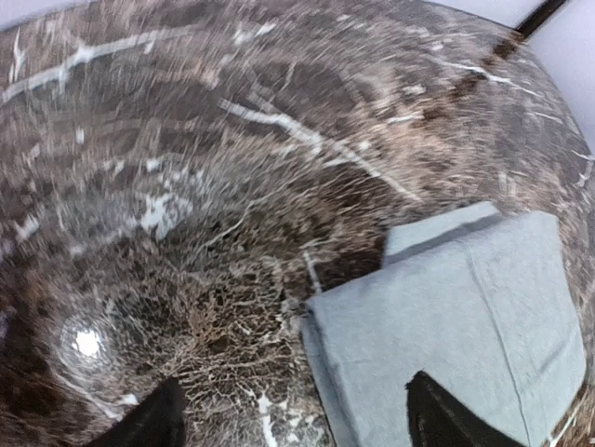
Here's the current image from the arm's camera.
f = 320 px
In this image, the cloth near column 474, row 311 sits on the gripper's right.
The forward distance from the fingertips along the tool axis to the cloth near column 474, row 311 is 87 millimeters.
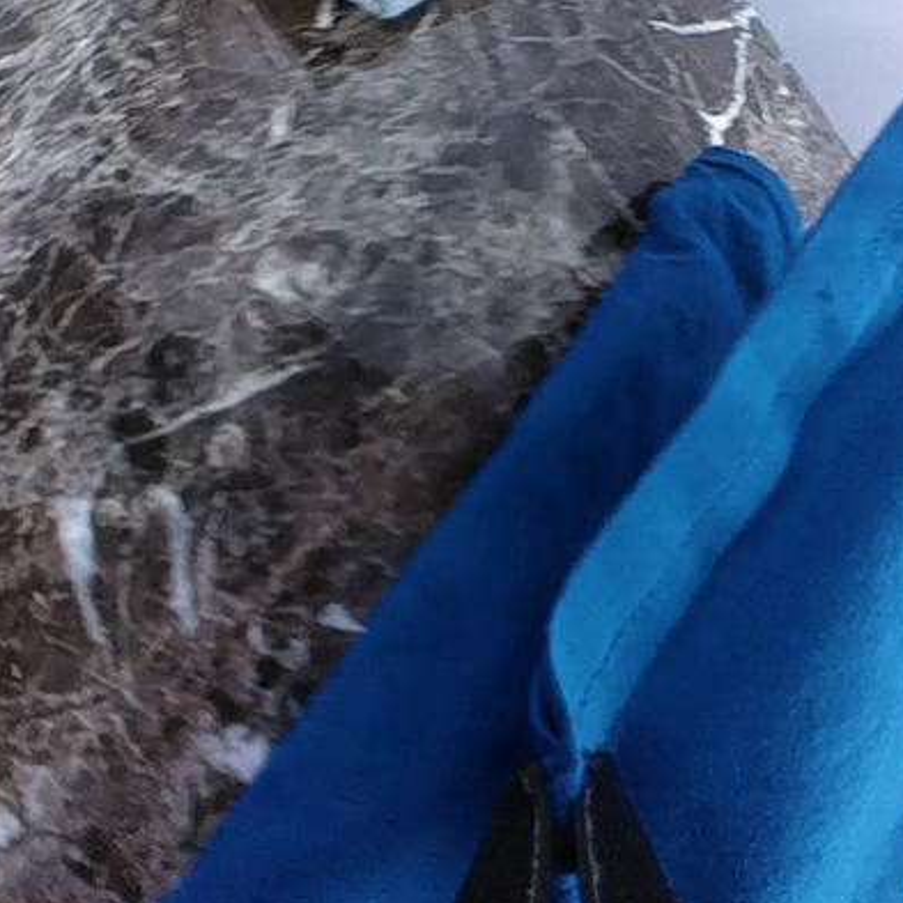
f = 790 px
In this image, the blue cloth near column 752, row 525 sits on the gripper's right.
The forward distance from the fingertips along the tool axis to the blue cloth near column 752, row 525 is 38 millimeters.
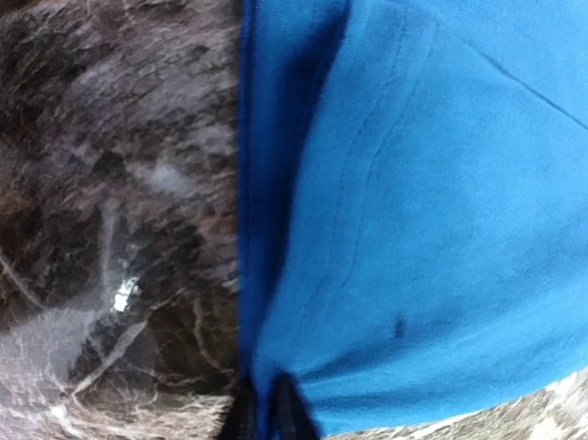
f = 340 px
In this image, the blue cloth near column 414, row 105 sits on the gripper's right.
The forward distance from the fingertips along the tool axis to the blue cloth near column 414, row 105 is 15 millimeters.
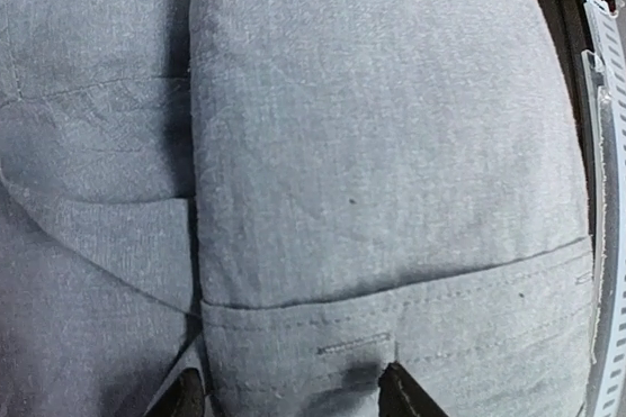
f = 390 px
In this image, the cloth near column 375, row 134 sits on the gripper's right.
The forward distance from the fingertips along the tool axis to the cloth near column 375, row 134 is 37 millimeters.
